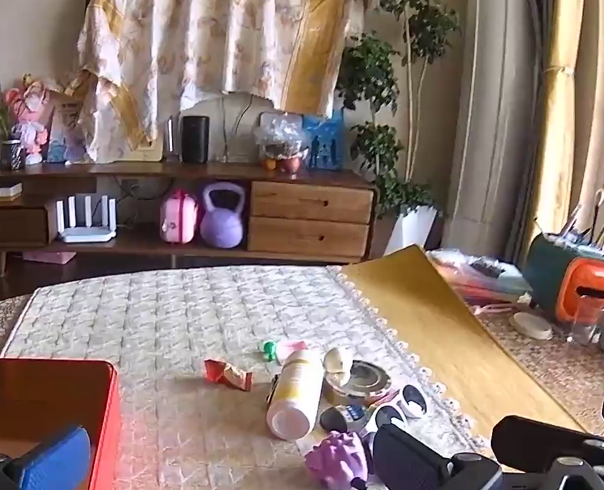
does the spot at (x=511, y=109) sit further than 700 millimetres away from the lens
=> yes
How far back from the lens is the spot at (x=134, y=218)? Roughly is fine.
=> 2095 millimetres
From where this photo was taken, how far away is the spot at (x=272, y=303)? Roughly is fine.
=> 712 millimetres
